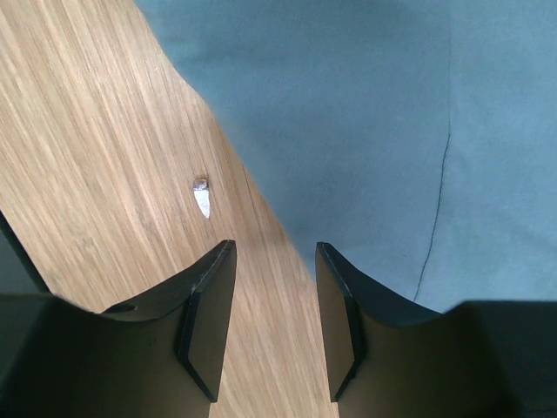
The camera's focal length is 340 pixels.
Q1. More than 40 centimeters between the camera and the point at <291, 369>? Return a boolean.
A1. false

Q2. From this vantage point, how far off is the point at <318, 23>?
A2. That's 14.0 centimeters.

Q3. Report the depth value at the point at <493, 68>.
A3. It's about 15.3 centimeters away.

Q4. The point at <311, 23> closer than 8.4 centimeters to the lens? Return a boolean.
A4. false

Q5. Is the point at <497, 221> nearer the camera than the point at <466, 115>, or is it the reverse?
A5. The nearer one is the point at <466, 115>.

